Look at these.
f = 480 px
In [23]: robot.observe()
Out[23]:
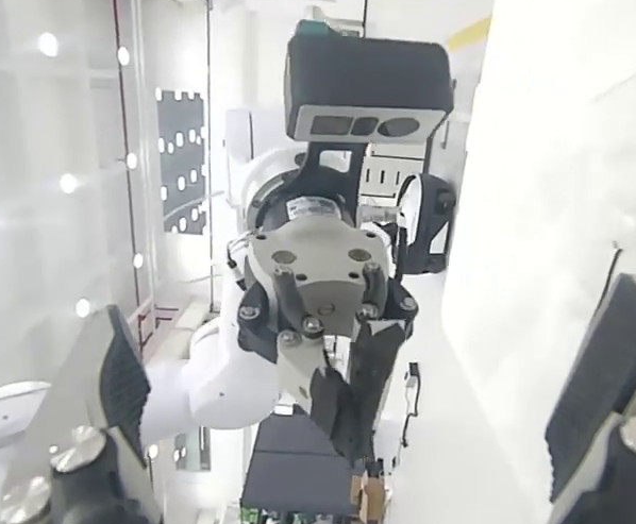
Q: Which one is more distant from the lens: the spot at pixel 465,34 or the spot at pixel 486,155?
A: the spot at pixel 465,34
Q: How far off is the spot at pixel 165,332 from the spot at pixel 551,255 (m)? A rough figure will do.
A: 9.9 m
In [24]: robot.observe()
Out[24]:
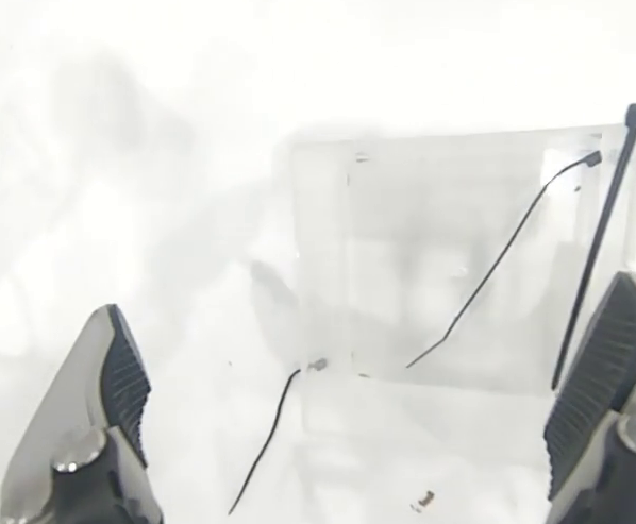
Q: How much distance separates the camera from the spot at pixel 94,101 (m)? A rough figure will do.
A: 0.2 m
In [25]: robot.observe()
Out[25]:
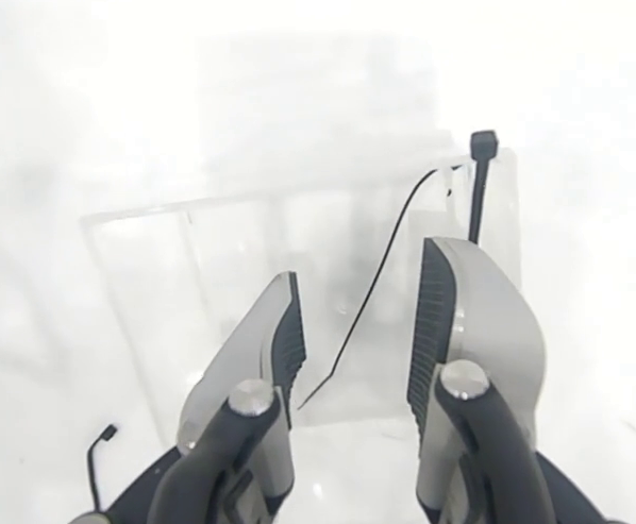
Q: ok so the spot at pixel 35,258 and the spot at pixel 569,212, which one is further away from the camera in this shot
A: the spot at pixel 35,258
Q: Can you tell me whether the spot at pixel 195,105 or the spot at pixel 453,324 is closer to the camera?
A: the spot at pixel 453,324
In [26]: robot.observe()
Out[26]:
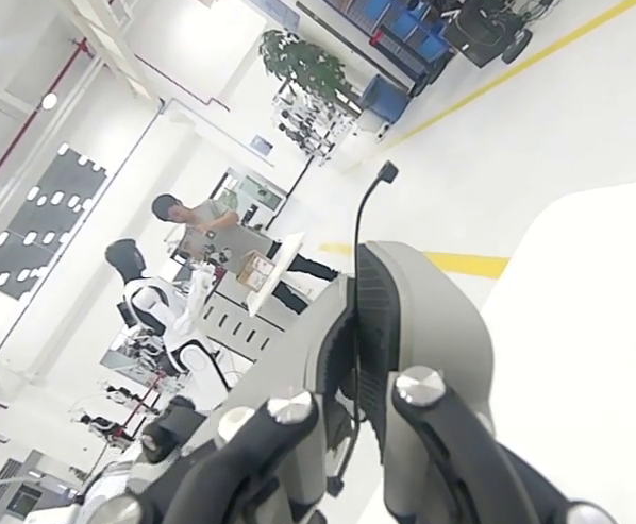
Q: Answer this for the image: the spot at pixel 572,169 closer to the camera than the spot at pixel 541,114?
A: yes
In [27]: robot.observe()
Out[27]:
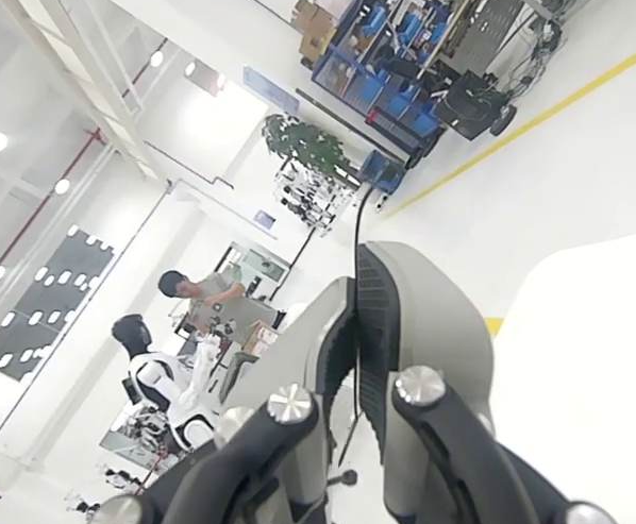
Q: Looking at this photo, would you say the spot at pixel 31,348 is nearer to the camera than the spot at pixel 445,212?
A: no
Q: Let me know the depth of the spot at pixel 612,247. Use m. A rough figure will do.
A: 0.5 m
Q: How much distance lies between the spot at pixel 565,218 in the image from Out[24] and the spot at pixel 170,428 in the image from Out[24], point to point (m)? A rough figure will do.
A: 0.2 m
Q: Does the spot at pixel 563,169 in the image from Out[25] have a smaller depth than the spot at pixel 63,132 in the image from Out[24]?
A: yes
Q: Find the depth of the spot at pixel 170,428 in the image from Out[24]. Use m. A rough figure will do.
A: 0.2 m
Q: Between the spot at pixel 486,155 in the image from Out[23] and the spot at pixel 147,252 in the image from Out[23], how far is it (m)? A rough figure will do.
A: 9.6 m
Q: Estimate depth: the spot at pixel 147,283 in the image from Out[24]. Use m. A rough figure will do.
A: 0.2 m
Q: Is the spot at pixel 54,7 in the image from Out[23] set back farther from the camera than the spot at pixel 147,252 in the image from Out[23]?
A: no
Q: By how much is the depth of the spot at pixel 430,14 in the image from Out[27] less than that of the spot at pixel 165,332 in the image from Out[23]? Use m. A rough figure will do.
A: 5.1 m
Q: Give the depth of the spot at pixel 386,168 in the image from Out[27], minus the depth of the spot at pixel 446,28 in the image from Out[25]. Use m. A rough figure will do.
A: 5.9 m
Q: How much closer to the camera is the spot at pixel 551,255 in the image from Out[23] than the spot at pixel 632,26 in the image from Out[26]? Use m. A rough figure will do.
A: 1.7 m
